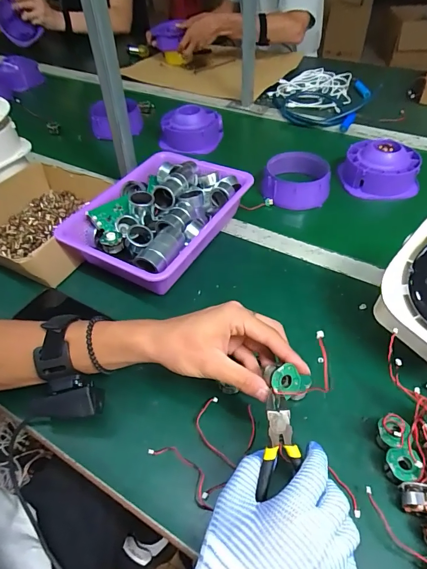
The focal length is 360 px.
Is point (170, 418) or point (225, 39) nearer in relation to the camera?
point (170, 418)

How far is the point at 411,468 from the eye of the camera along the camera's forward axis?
1.120 feet

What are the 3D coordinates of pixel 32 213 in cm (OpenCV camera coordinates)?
(-30.4, -11.9, 61.2)

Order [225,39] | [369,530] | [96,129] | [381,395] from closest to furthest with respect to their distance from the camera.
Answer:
[369,530] < [381,395] < [96,129] < [225,39]

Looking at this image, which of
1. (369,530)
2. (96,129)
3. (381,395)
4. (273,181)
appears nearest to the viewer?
(369,530)

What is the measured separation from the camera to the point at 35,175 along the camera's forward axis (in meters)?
0.809

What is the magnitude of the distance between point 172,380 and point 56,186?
0.433 m

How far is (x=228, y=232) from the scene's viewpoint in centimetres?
60.8

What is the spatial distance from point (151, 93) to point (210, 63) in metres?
0.206

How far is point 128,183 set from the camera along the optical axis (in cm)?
57.3

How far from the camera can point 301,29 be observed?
0.975 metres

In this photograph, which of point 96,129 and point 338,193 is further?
point 96,129

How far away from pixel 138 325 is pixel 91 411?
103 millimetres

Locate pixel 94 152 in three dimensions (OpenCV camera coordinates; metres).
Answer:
(-0.278, -0.309, 0.853)

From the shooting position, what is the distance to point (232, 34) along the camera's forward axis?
0.955 m

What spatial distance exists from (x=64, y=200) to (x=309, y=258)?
43.1 cm

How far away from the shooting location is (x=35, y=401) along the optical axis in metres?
0.392

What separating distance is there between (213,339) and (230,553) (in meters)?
0.167

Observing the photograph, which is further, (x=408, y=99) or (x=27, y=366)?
(x=408, y=99)

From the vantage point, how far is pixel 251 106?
88.5 cm

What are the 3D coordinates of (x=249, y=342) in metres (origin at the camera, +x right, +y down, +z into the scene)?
(0.037, 0.060, 0.376)

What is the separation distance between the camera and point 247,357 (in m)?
0.374

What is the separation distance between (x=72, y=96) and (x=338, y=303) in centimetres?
116.5
